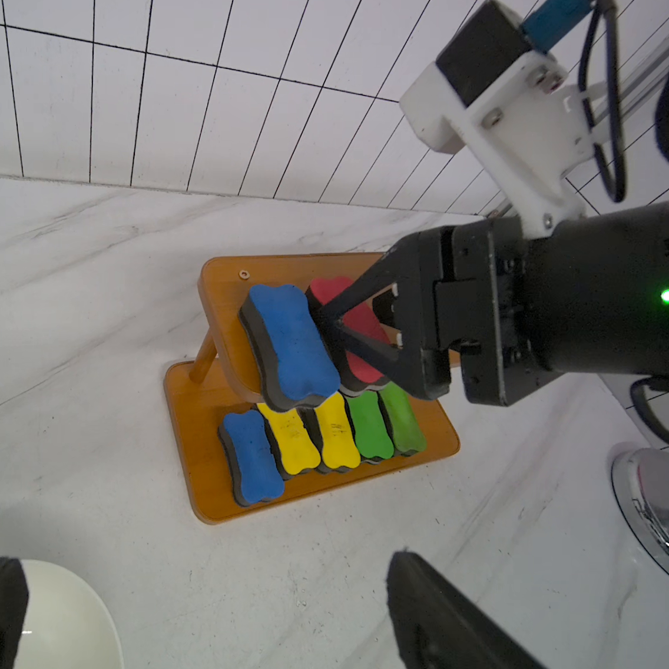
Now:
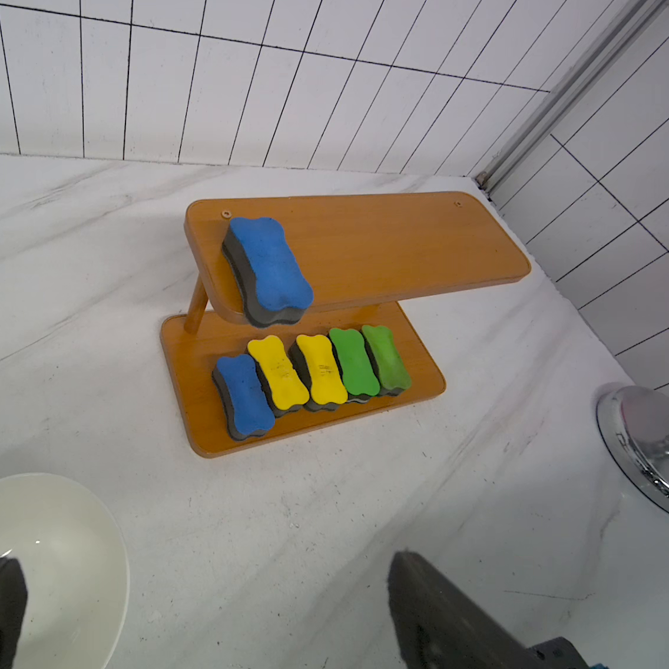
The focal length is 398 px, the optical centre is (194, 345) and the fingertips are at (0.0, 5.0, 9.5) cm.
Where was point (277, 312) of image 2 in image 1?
[299, 399]
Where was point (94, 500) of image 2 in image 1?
[89, 593]
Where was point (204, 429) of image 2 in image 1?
[207, 491]
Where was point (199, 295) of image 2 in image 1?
[208, 348]
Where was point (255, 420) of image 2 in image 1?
[263, 487]
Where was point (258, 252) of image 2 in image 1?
[280, 328]
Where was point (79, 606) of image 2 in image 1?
out of view
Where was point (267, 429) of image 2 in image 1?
[276, 496]
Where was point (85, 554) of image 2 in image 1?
[74, 643]
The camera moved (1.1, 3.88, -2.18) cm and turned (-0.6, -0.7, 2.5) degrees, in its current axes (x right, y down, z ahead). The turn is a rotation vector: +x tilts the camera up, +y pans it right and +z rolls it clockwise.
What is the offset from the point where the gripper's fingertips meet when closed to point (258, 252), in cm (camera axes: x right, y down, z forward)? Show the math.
Match in image 1: (280, 328)
Lens distortion: small, but non-square pixels can throw off triangulation
Estimated depth ≈ 23.9 cm
Right of the camera ≈ 3.9 cm
Down from the camera ≈ -5.2 cm
Offset = (right, down, depth) - fingertips = (3.9, -5.2, 23.9) - (0.0, 5.0, 9.5) = (3.9, -10.2, 14.4) cm
Between the fingers? no
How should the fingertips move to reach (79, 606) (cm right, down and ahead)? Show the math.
Match in image 1: out of view, so can't triangulate
Estimated depth ≈ 26.3 cm
Right of the camera ≈ -7.7 cm
Down from the camera ≈ 16.2 cm
Offset = (right, down, depth) - fingertips = (-7.7, 16.2, 26.3) - (0.0, 5.0, 9.5) = (-7.7, 11.2, 16.8) cm
Between the fingers? no
